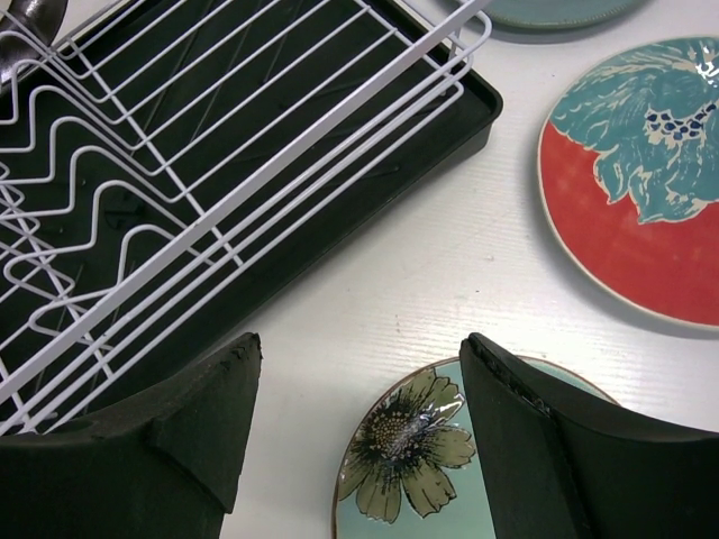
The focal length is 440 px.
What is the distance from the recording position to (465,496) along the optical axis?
27.5 cm

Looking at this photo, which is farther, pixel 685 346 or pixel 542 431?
pixel 685 346

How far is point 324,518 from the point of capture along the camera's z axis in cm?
28.9

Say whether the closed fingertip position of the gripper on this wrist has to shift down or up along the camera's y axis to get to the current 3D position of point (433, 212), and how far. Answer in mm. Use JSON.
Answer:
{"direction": "up", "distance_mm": 69}

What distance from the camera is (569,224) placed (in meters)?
0.300

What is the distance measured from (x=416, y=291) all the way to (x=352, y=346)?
6.1 centimetres

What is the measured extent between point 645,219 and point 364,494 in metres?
0.264

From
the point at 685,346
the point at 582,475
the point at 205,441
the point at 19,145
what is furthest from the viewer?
the point at 19,145

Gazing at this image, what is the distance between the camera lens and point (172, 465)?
0.081 meters

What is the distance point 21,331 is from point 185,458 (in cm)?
30.2

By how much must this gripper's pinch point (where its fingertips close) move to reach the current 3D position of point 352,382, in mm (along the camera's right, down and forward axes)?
(-7, 54, 161)

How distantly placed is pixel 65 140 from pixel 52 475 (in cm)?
39.8

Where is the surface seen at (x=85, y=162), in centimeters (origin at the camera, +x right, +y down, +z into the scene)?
(-22.7, -9.0, 35.6)

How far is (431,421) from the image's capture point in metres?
0.285

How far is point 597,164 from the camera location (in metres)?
0.317

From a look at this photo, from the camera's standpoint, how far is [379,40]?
329 mm

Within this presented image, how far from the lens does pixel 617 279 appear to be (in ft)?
0.942

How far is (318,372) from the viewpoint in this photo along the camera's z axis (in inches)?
12.39

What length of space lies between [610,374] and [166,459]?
0.290 m

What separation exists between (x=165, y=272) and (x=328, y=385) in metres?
0.141

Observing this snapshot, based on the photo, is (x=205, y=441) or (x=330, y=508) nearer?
(x=205, y=441)

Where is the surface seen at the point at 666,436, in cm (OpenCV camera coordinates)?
(4.3, 2.3, 6.2)

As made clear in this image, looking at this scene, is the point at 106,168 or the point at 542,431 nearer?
the point at 542,431

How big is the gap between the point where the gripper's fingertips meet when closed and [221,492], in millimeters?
61

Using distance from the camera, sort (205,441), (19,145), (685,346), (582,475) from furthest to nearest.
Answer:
(19,145) > (685,346) > (205,441) > (582,475)

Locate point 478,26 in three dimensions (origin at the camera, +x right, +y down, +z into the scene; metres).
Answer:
(0.094, -0.206, 0.366)

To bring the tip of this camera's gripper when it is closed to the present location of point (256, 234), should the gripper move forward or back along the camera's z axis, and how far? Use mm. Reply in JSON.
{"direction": "forward", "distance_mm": 127}
